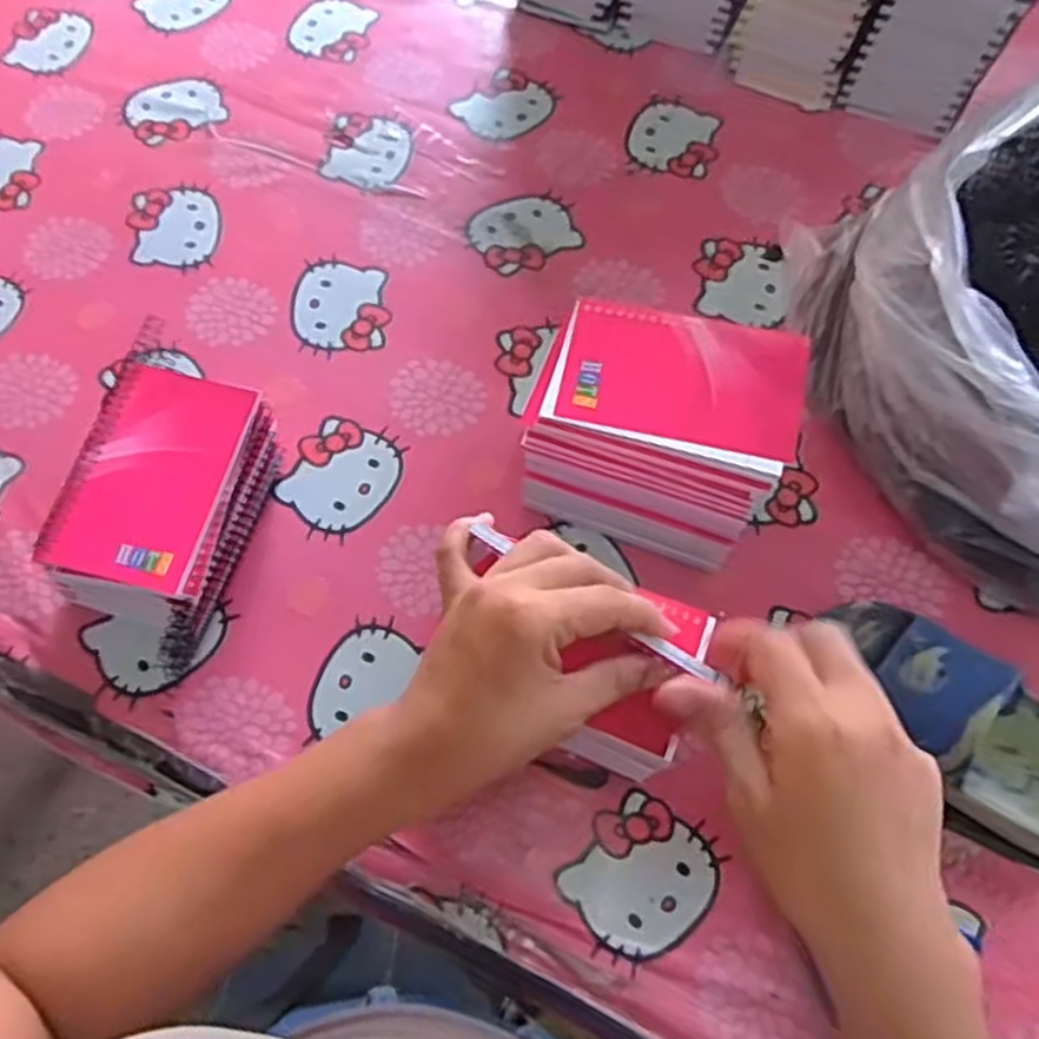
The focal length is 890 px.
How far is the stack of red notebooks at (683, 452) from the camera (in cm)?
54.3
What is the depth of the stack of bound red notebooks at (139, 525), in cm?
54.1
